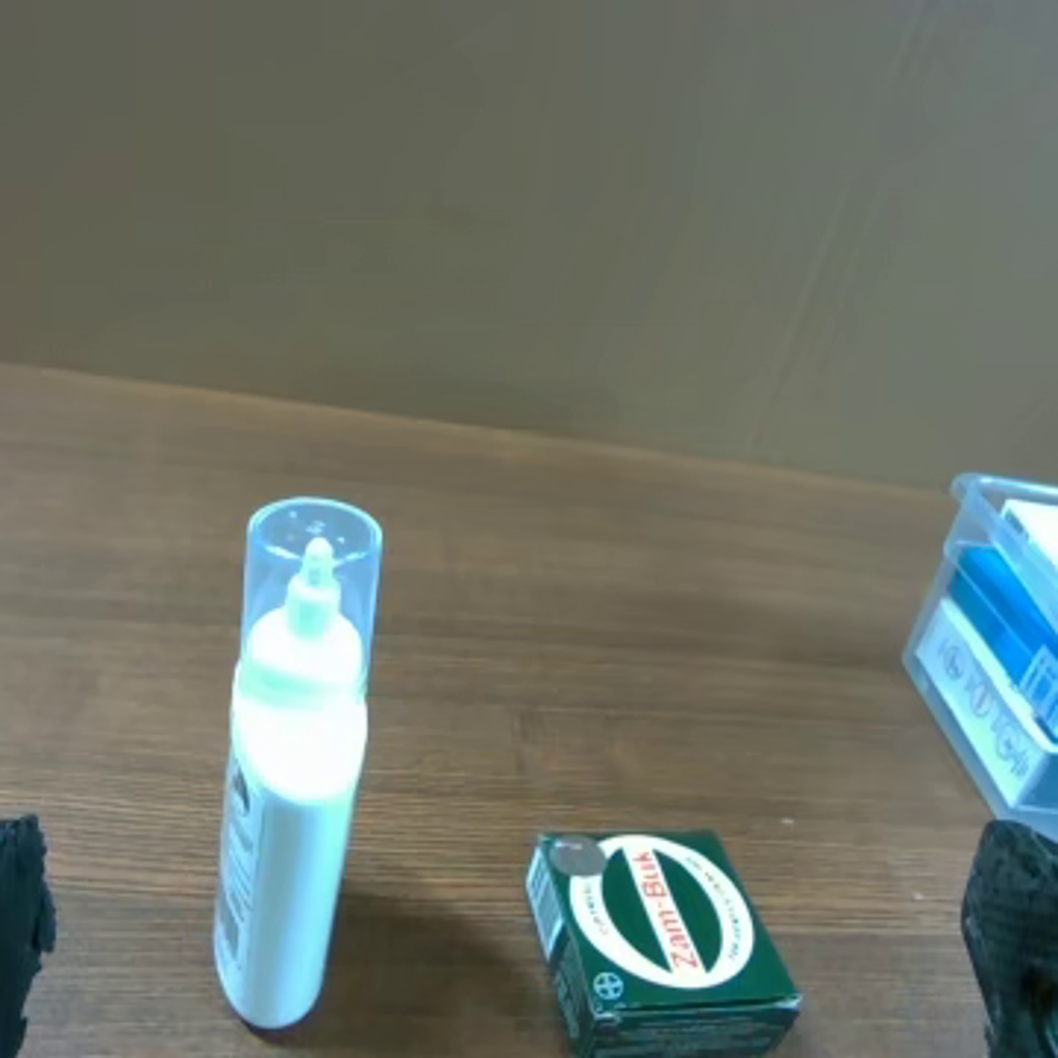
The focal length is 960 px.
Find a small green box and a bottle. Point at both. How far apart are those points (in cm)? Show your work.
Small green box: pixel (671, 980), depth ≈ 26.1 cm
Bottle: pixel (312, 562), depth ≈ 19.6 cm
Offset in the image plane ≈ 14.4 cm
Depth offset = 26.1 − 19.6 = 6.5 cm
Distance = √(offset in the image plane² + depth offset²) = √(14.4² + 6.5²) = 15.8 cm
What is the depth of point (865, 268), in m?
0.60
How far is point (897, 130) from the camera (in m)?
0.56
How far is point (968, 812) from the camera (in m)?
0.39
